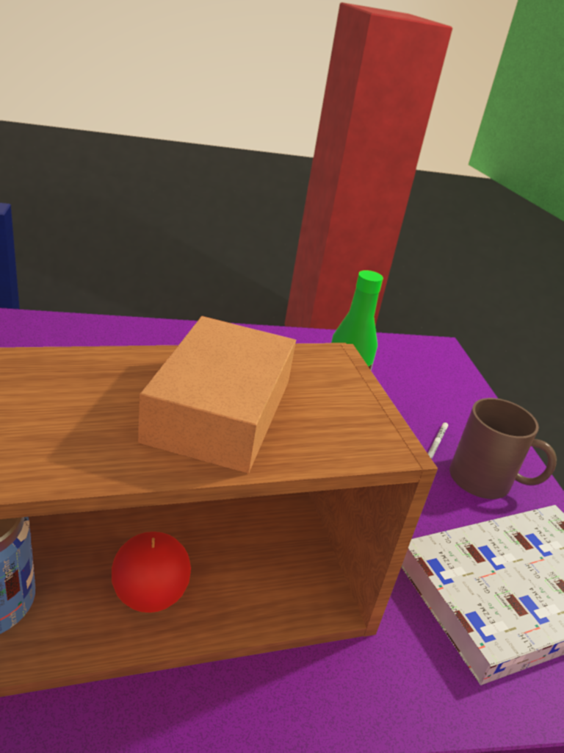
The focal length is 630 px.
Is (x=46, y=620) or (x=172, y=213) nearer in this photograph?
(x=46, y=620)

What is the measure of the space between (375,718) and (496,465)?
353 mm

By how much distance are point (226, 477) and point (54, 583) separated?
25.7 cm

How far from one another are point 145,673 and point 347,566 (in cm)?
22.1

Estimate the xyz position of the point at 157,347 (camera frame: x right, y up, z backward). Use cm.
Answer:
(-11.7, 2.7, -59.7)

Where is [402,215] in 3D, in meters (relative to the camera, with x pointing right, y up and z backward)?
(0.377, 0.504, -1.996)

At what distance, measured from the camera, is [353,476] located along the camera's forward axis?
487mm

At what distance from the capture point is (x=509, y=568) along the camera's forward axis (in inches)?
26.88

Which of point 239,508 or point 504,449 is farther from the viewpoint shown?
point 504,449

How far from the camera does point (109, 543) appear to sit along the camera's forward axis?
65.3 centimetres

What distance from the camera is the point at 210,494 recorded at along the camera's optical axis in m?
0.456

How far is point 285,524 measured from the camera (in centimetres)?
71.2

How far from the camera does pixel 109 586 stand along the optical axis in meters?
0.610

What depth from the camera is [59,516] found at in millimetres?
673

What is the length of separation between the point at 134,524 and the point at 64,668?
0.170 metres

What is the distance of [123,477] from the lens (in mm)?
447

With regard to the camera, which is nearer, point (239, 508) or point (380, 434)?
point (380, 434)
